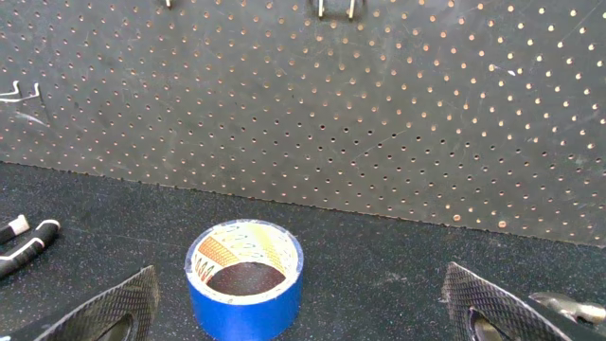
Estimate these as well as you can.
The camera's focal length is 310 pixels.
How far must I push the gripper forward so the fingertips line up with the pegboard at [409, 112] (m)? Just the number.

0.241

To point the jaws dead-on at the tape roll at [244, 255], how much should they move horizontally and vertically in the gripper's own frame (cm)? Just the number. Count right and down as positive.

-5.7, +13.4

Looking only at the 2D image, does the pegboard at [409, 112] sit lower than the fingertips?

no

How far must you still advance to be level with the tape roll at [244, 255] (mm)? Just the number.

148

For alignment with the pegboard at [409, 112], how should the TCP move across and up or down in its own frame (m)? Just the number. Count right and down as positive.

+0.107, +0.022

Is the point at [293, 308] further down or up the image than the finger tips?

down

